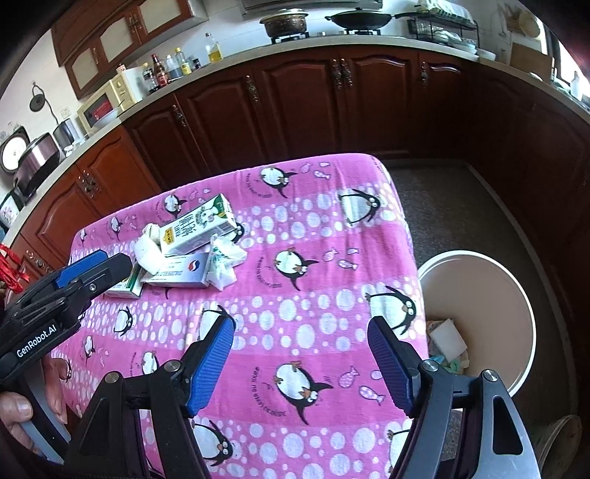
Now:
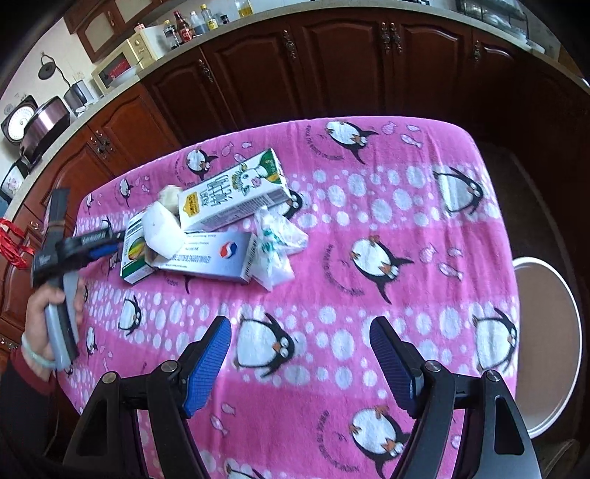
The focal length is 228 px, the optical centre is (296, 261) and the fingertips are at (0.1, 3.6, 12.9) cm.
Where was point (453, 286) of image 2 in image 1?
[348, 275]
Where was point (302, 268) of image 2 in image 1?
[242, 274]
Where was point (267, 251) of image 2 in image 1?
[215, 261]
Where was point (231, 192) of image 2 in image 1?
[195, 226]
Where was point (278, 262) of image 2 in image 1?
[224, 270]
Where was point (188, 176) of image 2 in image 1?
[166, 215]
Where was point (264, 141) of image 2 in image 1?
[218, 187]
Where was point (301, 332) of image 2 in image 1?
[239, 315]
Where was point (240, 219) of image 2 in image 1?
[203, 245]
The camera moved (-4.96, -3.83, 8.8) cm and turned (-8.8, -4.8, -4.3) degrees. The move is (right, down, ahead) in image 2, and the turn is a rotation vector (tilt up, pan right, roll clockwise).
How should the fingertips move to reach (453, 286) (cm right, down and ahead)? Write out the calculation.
Match in image 1: (348, 275)
Lens distortion: too large to triangulate
Estimated depth ≈ 15.3 cm
Right of the camera ≈ 12.7 cm
Down from the camera ≈ 2.1 cm
From the fingertips = (right, down, depth) − fingertips = (12.7, 2.1, 15.3) − (0.1, 3.6, 12.9) = (12.6, -1.5, 2.4) cm
Between the fingers? no
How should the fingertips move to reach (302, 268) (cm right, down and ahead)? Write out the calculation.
Match in image 1: (242, 274)
Lens distortion: small
With the camera's turn undone = (242, 274) rotated by (8.8, 4.8, 4.3) degrees = (262, 236)
Disparity in x = 262 − 302 = -40 px
Pixels from centre = 262 − 296 = -34 px
Depth = (focal length × move right − pixels from centre × move ahead) ÷ disparity = (228 × (-4.96) − (-34) × 8.8) ÷ (-40) = (-1130.88 − (-299.2)) ÷ (-40) = -831.68 ÷ (-40) = 20.8 cm
Right of the camera = (x − centre x) × depth ÷ focal length = (302 − 296) × 20.8 ÷ 228 = 0.5 cm
Down from the camera = (y − centre y) × depth ÷ focal length = (268 − 261) × 20.8 ÷ 228 = 0.6 cm
From the fingertips = (right, down, depth) − fingertips = (0.5, 0.6, 20.8) − (0.1, 3.6, 12.9) = (0.4, -3.0, 7.9) cm
Between the fingers? no
